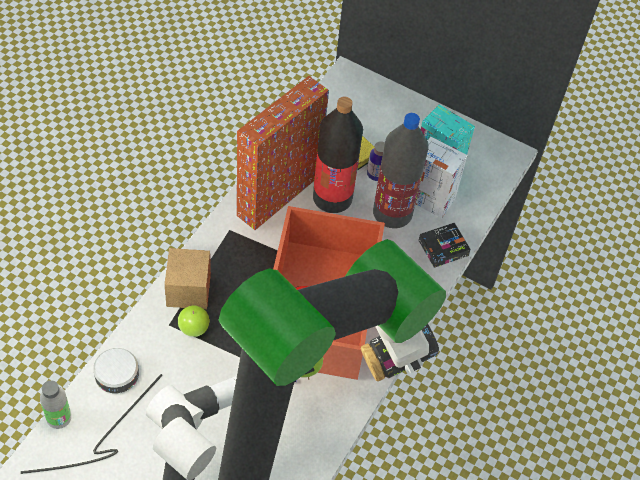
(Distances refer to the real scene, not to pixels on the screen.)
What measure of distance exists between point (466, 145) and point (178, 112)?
1.20m

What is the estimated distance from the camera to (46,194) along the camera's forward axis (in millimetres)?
3104

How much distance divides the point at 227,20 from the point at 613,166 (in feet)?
4.25

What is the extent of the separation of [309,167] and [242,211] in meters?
0.17

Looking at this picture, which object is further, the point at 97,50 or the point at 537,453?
the point at 97,50

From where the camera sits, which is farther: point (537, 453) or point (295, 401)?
point (537, 453)

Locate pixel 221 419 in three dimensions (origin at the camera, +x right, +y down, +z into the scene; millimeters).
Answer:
(-188, 342, 2099)

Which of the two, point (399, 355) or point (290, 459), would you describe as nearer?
point (399, 355)

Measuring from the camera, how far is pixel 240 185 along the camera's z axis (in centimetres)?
226.9

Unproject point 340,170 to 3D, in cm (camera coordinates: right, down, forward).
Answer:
(4.2, -14.3, 226.8)

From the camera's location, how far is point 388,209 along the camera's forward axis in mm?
2329

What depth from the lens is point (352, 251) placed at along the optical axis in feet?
7.62

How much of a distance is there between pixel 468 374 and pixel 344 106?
39.40 inches

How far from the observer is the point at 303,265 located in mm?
2304

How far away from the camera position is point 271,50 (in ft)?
11.41

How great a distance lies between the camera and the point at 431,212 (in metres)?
2.41

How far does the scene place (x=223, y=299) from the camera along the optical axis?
2248mm
